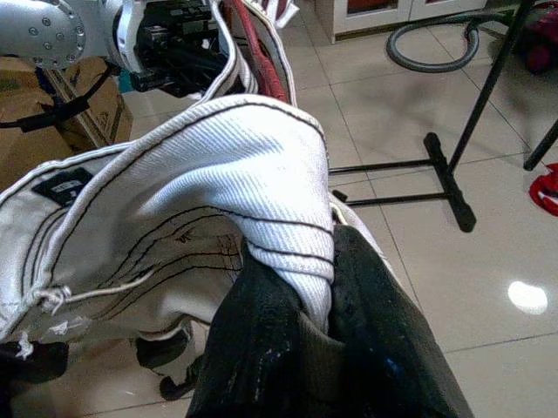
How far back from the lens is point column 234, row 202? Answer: Point column 234, row 202 is at a depth of 6.8 cm.
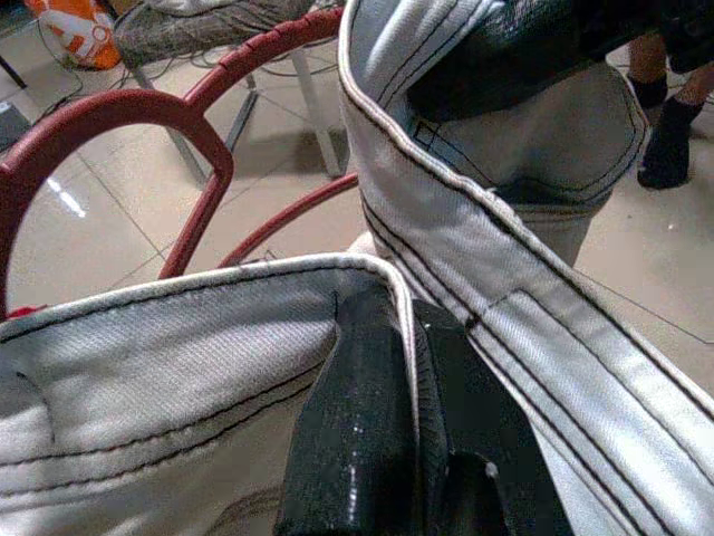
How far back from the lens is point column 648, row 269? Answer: Point column 648, row 269 is at a depth of 87.3 cm.
